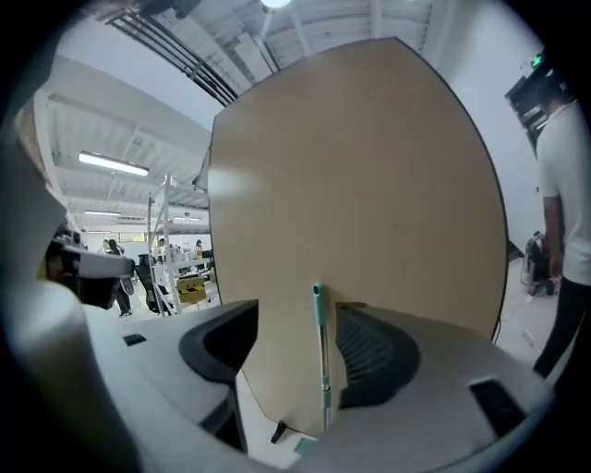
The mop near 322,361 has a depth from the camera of 29.9 cm.
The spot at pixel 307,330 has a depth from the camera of 33.7 cm.
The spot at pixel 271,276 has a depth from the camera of 38.2 cm.
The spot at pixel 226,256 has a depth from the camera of 46.8 cm.
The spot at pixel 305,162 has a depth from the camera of 33.2 cm.
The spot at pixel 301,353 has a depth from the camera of 34.7 cm.
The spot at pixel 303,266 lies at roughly 33.9 cm from the camera.
